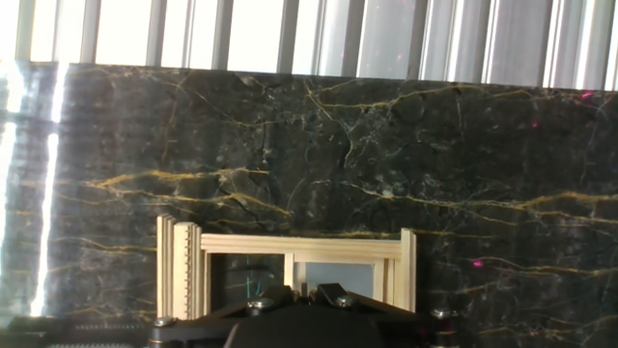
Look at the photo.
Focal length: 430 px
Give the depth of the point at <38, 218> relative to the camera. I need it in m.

around 0.268 meters

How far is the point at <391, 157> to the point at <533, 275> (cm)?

around 11.5 centimeters

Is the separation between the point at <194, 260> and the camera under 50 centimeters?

yep

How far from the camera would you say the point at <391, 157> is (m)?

around 0.269 meters

